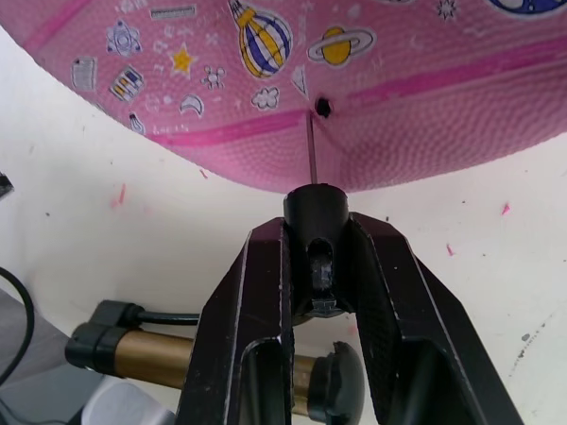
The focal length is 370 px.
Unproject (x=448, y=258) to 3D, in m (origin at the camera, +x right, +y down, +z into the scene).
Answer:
(0.083, 0.023, 0.187)

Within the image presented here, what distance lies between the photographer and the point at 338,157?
12.3 cm

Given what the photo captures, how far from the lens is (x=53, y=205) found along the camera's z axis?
0.991 ft

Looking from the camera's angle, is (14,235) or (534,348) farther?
(14,235)

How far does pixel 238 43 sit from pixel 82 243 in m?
0.241

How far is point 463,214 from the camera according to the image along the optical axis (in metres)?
0.181

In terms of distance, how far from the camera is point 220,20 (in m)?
0.120

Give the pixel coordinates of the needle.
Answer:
(310,150)

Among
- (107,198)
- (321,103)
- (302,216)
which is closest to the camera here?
(302,216)

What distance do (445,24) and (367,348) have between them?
0.080m

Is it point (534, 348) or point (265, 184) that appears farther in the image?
point (534, 348)

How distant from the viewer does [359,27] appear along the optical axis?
0.105m

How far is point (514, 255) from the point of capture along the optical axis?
175 mm

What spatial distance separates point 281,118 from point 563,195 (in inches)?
5.25

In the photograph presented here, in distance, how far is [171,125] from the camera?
0.133 metres

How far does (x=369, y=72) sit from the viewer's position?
108mm

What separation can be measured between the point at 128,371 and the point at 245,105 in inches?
7.78

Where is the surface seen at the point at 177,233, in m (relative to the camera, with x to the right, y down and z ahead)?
(-0.073, 0.015, 0.255)
